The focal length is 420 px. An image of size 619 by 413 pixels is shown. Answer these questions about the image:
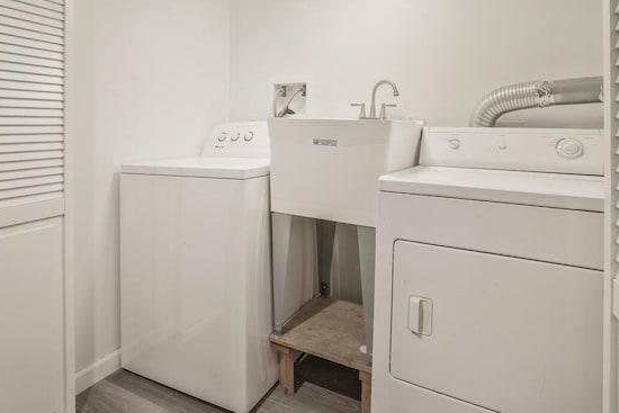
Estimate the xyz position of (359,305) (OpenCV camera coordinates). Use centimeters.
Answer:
(25, 50, 209)

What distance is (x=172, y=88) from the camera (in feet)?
6.95

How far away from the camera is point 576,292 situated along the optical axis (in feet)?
3.33

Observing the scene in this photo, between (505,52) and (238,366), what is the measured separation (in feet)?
5.58

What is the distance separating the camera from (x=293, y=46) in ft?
7.44

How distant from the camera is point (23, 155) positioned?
133cm

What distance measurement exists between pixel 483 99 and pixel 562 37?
0.38 metres

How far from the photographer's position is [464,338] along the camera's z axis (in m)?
1.16

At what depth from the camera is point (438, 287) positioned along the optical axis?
1.18m

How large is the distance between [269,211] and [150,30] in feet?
3.43

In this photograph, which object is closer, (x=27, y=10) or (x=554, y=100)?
(x=27, y=10)

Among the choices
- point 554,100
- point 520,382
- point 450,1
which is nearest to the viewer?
point 520,382

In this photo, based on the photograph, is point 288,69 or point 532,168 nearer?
point 532,168

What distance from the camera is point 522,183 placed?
1193 mm

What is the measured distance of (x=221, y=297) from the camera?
1.63 m

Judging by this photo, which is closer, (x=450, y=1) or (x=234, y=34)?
(x=450, y=1)

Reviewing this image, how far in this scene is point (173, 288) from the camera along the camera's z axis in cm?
173

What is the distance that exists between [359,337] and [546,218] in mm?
961

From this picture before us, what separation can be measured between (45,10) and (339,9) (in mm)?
1311

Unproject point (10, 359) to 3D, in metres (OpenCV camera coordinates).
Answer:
(-0.96, 0.49, 1.34)

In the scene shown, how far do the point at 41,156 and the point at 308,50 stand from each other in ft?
4.55

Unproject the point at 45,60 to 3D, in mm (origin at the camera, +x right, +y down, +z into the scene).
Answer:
(-856, -474, 1367)

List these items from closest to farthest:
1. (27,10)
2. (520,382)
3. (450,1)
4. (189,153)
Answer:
1. (520,382)
2. (27,10)
3. (450,1)
4. (189,153)
